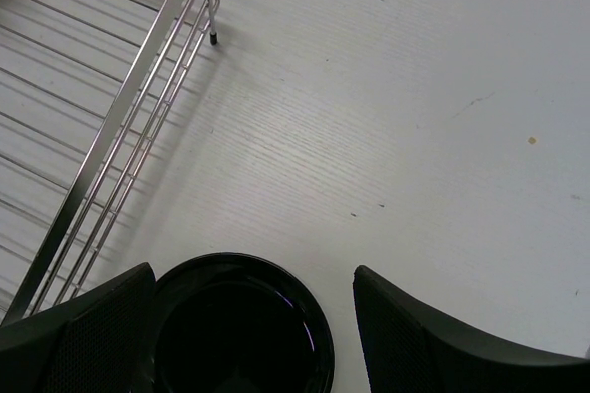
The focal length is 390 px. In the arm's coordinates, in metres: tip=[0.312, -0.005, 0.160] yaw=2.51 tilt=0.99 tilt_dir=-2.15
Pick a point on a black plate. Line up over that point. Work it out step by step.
Black plate: pixel (232, 385)
Spot straight below the gripper: (274, 272)
Error right in the picture ≈ -0.031 m
Error up in the picture ≈ -0.082 m
Picture right, in the arm's axes = (cos(yaw), sin(yaw)) = (cos(2.51), sin(2.51)) = (-0.807, 0.590)
Picture up, in the arm's axes = (-sin(yaw), cos(yaw)) = (-0.590, -0.807)
Move = error right * picture right + error up * picture up = -0.031 * (-0.807, 0.590) + (-0.082) * (-0.590, -0.807) = (0.073, 0.048) m
New position = tip + move = (0.312, -0.005) + (0.073, 0.048) = (0.385, 0.043) m
Length of the move = sqrt(0.073^2 + 0.048^2) = 0.087 m
Lined up before the move (within 0.02 m)? 0.087 >= 0.02, so no
